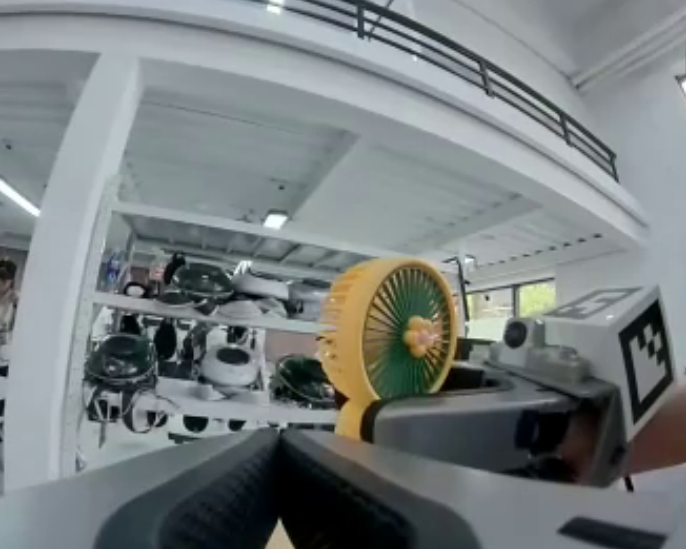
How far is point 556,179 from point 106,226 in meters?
3.204

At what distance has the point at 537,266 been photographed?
4.805 meters

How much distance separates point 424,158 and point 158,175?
2.566m

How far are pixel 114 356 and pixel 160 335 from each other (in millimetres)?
551

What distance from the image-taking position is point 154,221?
140.7 centimetres

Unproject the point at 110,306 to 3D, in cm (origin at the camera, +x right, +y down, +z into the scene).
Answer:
(-97.2, 14.1, 110.7)

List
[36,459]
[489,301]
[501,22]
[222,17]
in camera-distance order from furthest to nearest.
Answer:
[489,301] > [501,22] > [222,17] > [36,459]

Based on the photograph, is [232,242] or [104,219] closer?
[104,219]

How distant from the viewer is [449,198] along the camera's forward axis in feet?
10.792

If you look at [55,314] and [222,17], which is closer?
[55,314]

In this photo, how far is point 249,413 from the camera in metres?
1.335

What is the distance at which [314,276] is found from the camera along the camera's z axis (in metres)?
2.220

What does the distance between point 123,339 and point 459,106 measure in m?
2.450

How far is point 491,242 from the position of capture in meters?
4.562

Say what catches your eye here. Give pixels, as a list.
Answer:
- fan (392,327)

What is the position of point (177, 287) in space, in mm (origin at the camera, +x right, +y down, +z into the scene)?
(-738, 60, 1297)

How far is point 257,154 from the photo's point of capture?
2.562 metres

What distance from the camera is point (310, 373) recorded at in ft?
5.409
